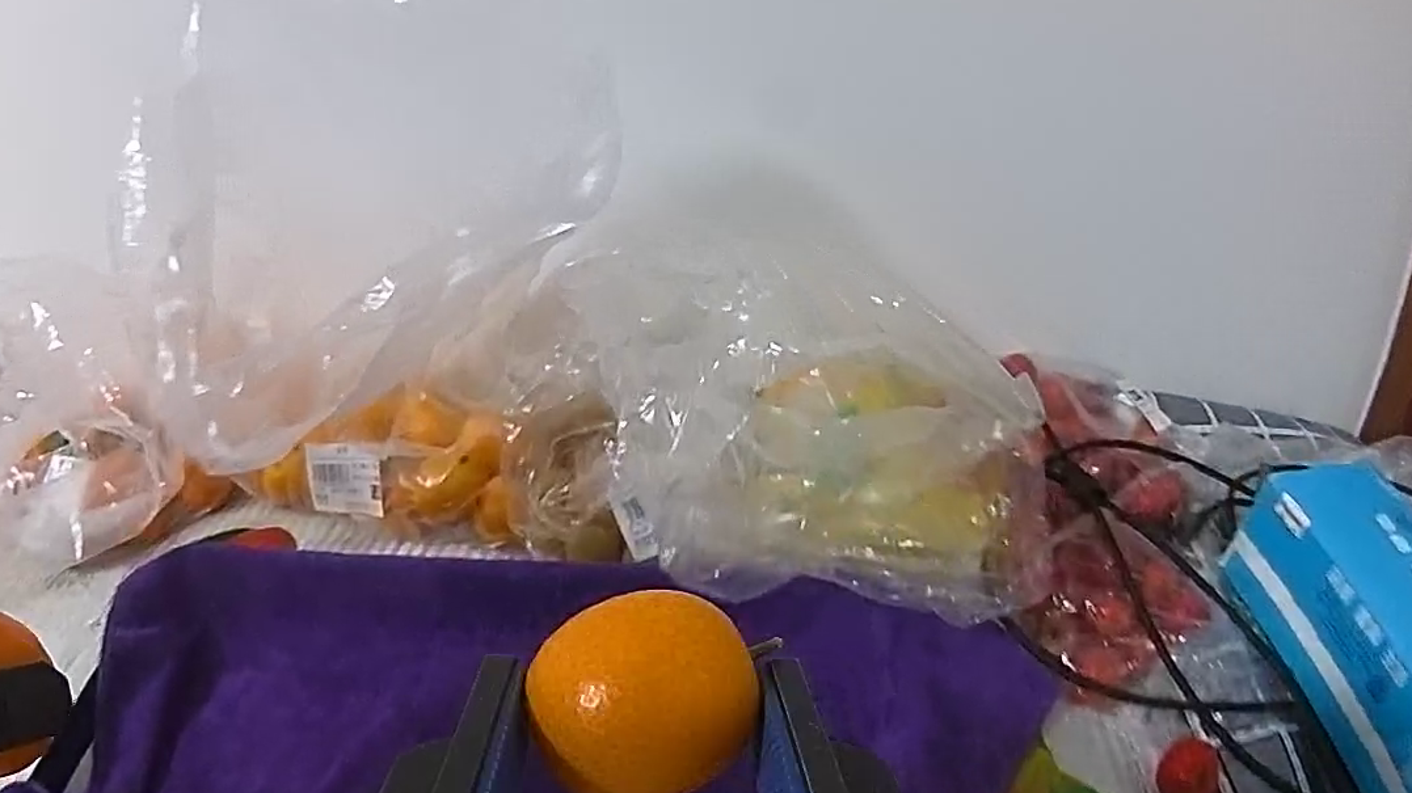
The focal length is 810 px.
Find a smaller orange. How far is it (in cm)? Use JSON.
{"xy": [640, 695], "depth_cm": 10.3}
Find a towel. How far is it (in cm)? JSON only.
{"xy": [391, 670], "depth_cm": 31.9}
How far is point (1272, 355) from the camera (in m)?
0.384
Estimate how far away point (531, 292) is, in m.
0.299
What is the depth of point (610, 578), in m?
0.315
